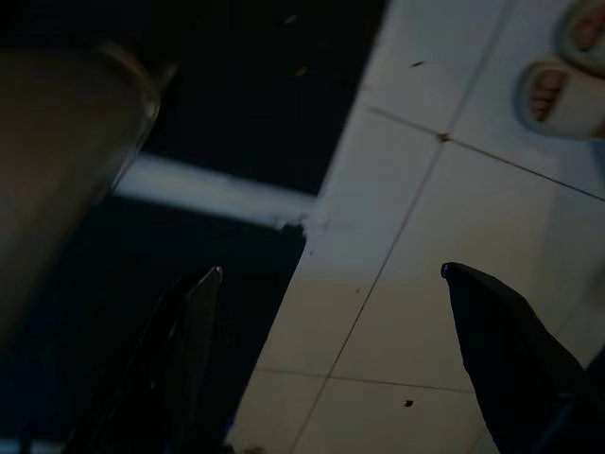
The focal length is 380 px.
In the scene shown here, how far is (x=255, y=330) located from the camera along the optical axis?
28.63 inches

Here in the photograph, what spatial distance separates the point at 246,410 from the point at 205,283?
0.818 m

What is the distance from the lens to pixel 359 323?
0.789 meters

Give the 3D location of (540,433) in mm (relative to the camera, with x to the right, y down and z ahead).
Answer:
(43, 38, 68)

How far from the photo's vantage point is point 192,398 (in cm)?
8.3

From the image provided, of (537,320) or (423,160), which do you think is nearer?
(537,320)

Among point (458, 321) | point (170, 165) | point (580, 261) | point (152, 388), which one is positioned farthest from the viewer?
point (580, 261)

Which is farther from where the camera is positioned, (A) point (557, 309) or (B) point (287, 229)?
(A) point (557, 309)

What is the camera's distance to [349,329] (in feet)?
2.589

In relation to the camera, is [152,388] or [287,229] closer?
[152,388]

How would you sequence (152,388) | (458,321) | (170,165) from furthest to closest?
(170,165), (458,321), (152,388)

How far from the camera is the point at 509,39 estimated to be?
625 millimetres

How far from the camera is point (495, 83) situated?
0.650m

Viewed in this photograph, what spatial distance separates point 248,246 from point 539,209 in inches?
24.15

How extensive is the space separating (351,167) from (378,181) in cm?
6.0

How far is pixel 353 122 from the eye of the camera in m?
0.616

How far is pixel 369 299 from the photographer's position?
769 millimetres

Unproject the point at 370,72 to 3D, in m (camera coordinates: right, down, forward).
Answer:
(0.107, -0.236, 0.592)

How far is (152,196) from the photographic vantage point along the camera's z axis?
0.574m

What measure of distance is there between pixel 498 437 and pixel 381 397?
0.897 metres

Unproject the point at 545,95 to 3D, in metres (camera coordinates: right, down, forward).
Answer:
(0.415, -0.218, 0.640)

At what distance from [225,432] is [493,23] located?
93.3cm

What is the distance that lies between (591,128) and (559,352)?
76.8 cm
